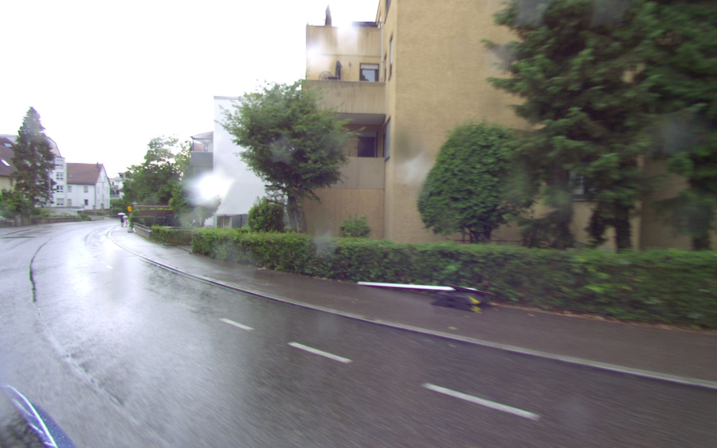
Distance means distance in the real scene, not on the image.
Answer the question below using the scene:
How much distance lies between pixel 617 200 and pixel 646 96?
205 centimetres

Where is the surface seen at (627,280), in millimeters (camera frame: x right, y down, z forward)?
(3969, 815, 6015)

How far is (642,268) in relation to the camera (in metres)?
5.54

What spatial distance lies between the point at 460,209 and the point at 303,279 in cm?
435

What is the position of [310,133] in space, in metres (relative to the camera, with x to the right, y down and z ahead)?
(-1.35, -2.47, 11.37)

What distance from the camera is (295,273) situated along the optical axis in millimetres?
11046

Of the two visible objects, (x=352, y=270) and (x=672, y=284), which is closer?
(x=672, y=284)

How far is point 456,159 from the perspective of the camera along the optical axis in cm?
990

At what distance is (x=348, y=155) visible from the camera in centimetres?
1195

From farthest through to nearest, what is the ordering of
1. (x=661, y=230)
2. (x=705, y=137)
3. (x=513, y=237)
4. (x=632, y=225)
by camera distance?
(x=513, y=237) > (x=661, y=230) > (x=632, y=225) > (x=705, y=137)

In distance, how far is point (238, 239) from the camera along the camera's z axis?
13.1m

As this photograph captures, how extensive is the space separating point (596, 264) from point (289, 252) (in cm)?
724

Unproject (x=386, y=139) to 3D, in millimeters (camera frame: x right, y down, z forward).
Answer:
(1049, -3116, 15492)

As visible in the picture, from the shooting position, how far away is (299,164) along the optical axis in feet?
37.6

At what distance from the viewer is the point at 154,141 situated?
236 ft

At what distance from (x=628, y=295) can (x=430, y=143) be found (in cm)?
819

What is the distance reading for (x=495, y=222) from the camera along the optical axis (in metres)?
9.48

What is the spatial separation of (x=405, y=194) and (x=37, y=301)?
374 inches

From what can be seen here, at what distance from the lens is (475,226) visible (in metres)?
9.51

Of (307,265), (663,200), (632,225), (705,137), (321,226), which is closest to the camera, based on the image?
(705,137)

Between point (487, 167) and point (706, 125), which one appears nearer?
point (706, 125)

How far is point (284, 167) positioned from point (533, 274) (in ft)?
25.4

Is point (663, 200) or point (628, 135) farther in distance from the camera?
point (663, 200)
